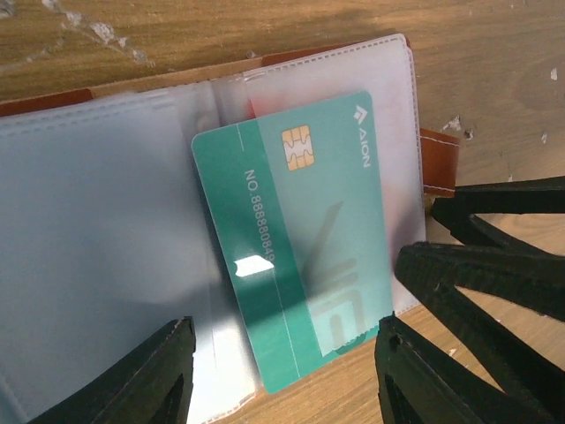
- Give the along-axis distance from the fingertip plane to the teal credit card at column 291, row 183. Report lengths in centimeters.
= 1.9
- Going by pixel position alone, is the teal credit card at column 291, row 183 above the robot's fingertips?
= yes
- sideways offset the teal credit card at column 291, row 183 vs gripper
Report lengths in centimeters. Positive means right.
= +0.2
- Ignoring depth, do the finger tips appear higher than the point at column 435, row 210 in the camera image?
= no
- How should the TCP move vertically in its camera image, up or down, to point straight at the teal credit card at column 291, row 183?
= up
